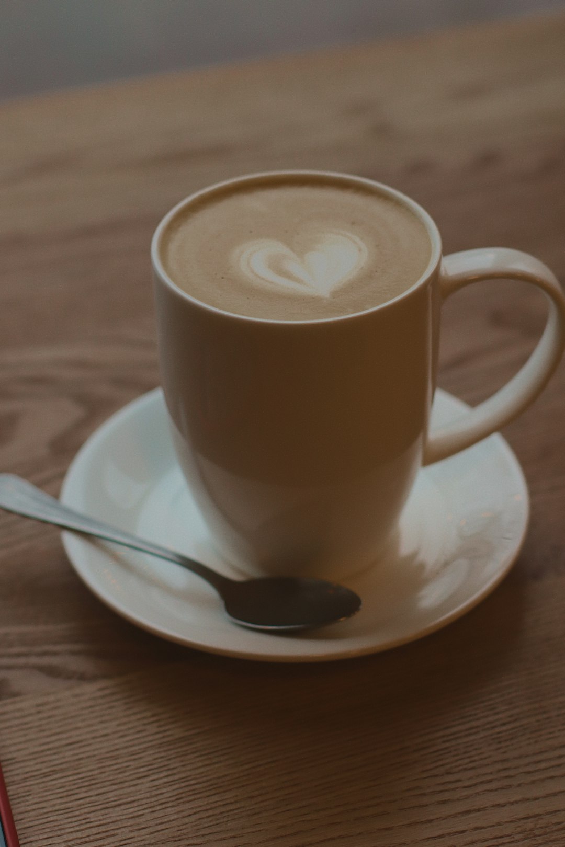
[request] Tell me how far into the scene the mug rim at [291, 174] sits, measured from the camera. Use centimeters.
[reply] Looking through the camera, the mug rim at [291, 174] is about 43.5 cm away.
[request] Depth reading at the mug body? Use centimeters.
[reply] Looking through the camera, the mug body is about 37.8 cm away.
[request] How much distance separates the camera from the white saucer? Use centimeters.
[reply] The white saucer has a depth from the camera of 41.3 cm.
